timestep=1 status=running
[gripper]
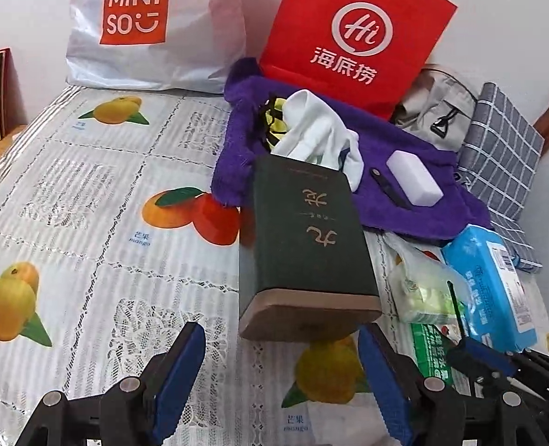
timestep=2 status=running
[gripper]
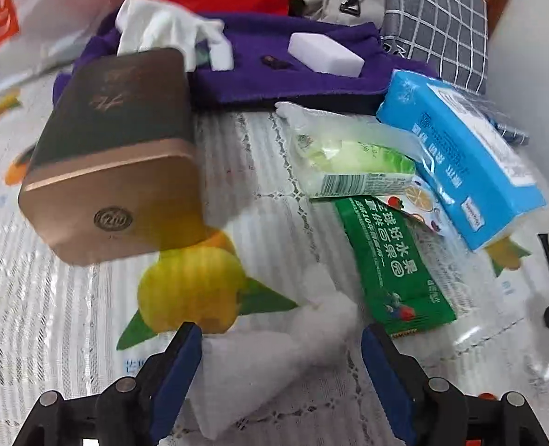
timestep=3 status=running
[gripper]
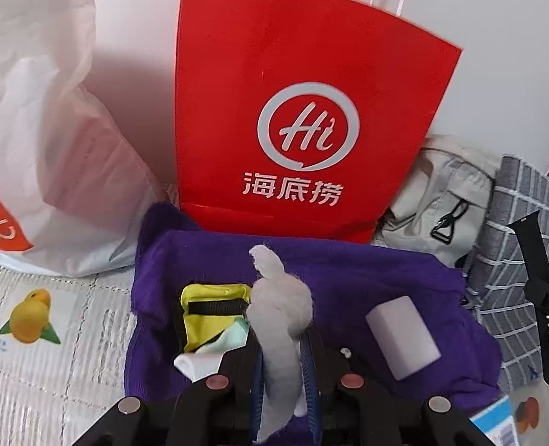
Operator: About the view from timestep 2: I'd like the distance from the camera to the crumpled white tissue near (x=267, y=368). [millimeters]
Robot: About 103 millimeters
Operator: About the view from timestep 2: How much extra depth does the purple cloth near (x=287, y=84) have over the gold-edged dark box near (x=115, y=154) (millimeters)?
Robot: About 112 millimeters
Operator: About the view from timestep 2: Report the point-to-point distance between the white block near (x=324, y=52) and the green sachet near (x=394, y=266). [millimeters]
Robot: About 235 millimeters
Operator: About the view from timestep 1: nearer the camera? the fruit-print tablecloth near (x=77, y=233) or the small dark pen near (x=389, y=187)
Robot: The fruit-print tablecloth
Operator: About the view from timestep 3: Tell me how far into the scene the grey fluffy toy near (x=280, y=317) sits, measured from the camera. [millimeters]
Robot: About 108 millimeters
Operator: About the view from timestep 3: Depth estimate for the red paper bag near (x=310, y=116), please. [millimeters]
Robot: About 222 millimeters
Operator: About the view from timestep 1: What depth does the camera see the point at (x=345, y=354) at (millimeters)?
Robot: About 197 millimeters
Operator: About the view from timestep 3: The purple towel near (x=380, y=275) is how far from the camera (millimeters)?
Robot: About 326 millimeters
